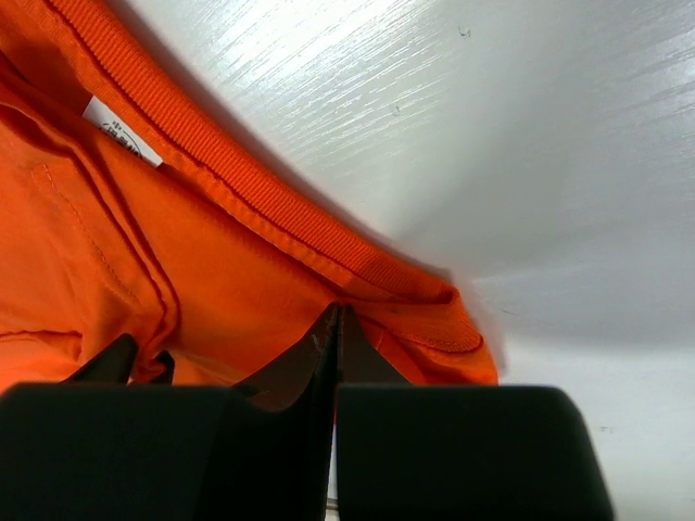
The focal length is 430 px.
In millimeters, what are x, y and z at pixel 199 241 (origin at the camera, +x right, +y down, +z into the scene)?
(-56, -6, 150)

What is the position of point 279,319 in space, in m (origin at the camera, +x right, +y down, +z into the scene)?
(-0.031, 0.025, 0.170)

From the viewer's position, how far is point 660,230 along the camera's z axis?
0.099 metres

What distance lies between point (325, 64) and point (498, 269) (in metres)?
0.073

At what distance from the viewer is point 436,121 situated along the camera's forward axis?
99 mm

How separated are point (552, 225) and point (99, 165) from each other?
14.0cm

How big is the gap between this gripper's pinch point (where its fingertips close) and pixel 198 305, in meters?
0.070

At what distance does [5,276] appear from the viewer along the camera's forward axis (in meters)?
0.228

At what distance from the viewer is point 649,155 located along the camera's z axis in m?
0.089

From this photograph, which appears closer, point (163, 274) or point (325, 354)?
point (325, 354)

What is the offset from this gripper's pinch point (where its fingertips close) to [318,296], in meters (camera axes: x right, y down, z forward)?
(-0.008, -0.005, 0.002)

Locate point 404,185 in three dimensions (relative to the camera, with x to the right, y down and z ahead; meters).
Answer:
(0.013, -0.019, 0.114)

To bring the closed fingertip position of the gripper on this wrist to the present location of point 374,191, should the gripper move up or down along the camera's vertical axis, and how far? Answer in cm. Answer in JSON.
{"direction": "up", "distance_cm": 3.7}

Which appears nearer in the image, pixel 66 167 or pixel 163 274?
pixel 66 167

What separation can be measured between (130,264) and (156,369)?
6.7 cm

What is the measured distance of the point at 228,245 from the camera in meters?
0.147

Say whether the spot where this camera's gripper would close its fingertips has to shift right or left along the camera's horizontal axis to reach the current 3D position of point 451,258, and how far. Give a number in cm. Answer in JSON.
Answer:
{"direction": "right", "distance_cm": 3.4}

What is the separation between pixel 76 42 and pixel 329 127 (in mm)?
70

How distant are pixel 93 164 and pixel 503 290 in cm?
13.6

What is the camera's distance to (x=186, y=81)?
113 millimetres

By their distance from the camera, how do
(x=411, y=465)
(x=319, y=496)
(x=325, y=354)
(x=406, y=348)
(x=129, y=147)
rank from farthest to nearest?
(x=406, y=348), (x=129, y=147), (x=325, y=354), (x=319, y=496), (x=411, y=465)

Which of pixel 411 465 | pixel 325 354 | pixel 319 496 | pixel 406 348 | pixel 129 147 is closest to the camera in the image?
pixel 411 465

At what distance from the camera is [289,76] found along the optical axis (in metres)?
0.103

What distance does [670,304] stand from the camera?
0.112 m

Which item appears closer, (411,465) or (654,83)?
(411,465)

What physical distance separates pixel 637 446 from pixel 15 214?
26.9cm

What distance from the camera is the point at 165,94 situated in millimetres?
115
